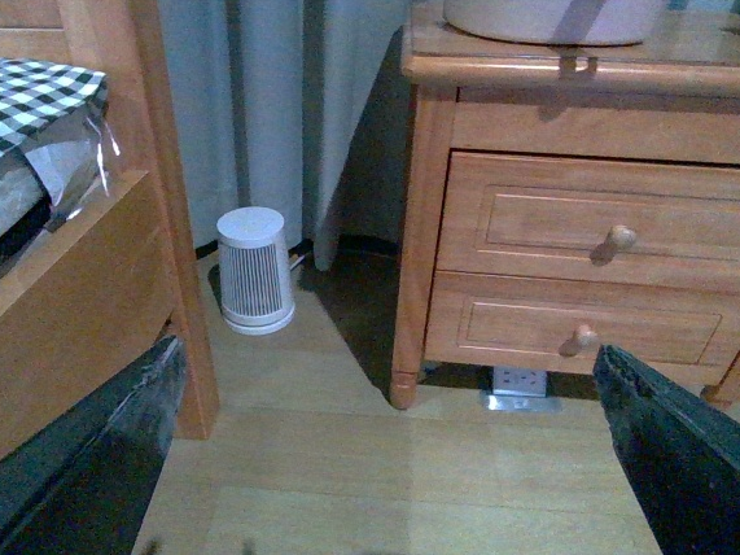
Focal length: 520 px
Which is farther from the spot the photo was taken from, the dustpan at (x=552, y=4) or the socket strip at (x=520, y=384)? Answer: The socket strip.
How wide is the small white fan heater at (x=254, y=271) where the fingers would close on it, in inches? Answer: About 4.7 in.
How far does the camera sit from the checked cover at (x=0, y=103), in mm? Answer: About 345 mm.
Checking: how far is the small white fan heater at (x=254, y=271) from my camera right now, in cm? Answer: About 84.5 cm.
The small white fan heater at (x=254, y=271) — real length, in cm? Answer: About 22.3 cm.
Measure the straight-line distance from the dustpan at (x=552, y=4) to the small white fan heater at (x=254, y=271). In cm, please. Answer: About 56.4 cm.
